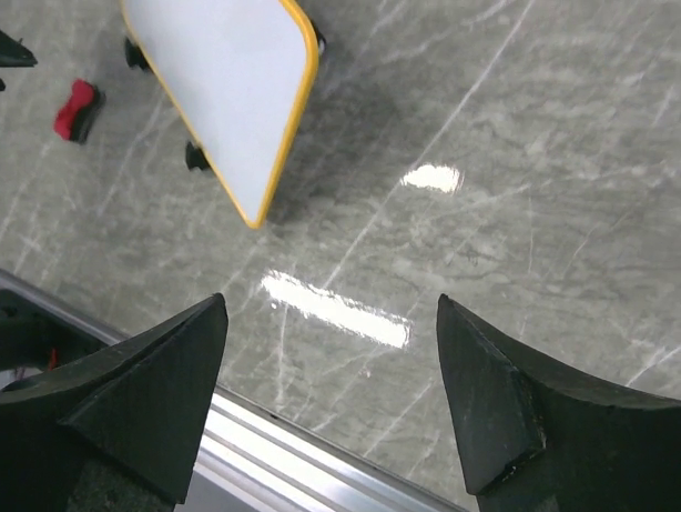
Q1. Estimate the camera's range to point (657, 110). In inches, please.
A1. I'd say 11.9 in.

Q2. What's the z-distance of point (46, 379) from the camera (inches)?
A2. I'd say 3.2 in.

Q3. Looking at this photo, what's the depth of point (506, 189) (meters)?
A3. Estimated at 0.341 m.

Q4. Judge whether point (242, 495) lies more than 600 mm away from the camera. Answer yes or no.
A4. no

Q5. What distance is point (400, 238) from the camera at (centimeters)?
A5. I'd say 37.4 cm.

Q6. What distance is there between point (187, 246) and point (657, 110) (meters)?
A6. Best guess: 0.431 m.

